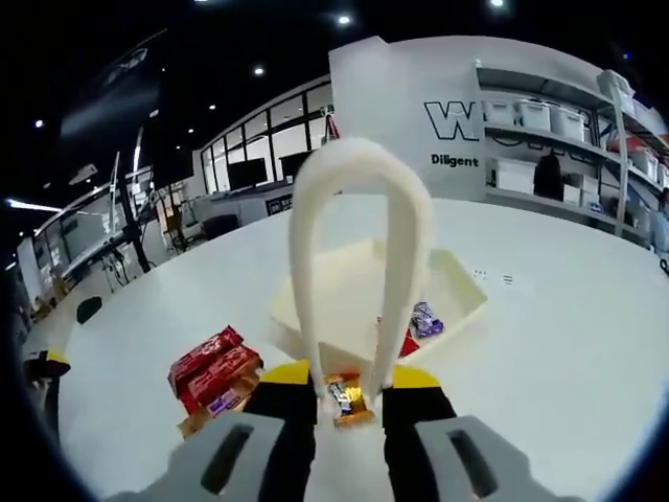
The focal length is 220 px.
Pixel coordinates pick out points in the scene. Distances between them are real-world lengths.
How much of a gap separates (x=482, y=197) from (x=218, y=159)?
18.532ft

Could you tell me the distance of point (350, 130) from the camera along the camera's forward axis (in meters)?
2.29

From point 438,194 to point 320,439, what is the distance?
2.37 m

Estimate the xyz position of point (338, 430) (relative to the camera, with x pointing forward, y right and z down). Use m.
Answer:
(0.119, -0.006, 0.115)

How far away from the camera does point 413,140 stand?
2.00 m

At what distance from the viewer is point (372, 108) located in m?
2.05

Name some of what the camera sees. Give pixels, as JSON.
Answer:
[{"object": "small snack", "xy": [346, 398]}, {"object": "table", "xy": [564, 345]}]

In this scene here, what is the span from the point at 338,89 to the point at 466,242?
9.082 feet

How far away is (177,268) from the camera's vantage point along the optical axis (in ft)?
1.33

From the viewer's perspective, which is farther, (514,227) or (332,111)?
(332,111)

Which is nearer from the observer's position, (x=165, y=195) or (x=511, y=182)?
(x=511, y=182)

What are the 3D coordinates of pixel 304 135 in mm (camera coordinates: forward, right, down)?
(3217, -711, -2143)

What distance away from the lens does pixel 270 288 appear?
30.0 centimetres

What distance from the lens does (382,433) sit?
0.374ft

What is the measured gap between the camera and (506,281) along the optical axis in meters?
0.24

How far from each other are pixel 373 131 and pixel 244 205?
164.7 centimetres

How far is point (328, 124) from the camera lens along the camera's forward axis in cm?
222.4

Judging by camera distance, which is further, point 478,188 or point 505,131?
point 478,188
